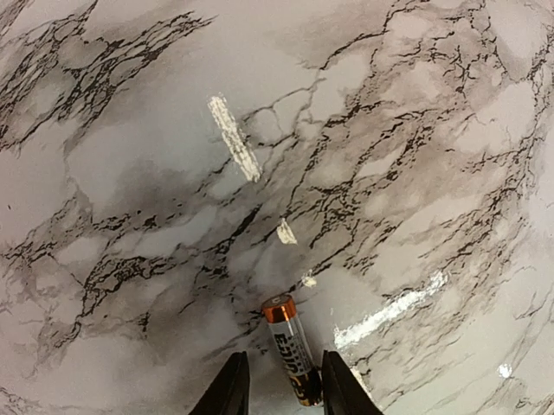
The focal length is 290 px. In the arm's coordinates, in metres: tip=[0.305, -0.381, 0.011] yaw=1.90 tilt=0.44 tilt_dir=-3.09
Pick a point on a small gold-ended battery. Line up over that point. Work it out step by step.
Small gold-ended battery: pixel (280, 309)
Where the gripper would land: (285, 365)
Offset right in the image ≈ -0.002 m
Offset up in the image ≈ 0.023 m
Image right, in the arm's axes = (cos(yaw), sin(yaw)) = (cos(1.90), sin(1.90)) = (-0.323, 0.946)
Image up, in the arm's axes = (-sin(yaw), cos(yaw)) = (-0.946, -0.323)
Move = offset right * image right + offset up * image up = -0.002 * (-0.323, 0.946) + 0.023 * (-0.946, -0.323) = (-0.021, -0.009) m
Target = tip + move = (0.305, -0.381) + (-0.021, -0.009) = (0.284, -0.390) m
Distance to move = sqrt((-0.021)^2 + (-0.009)^2) = 0.023 m
Already lined up (within 0.02 m)? 0.023 >= 0.02, so no
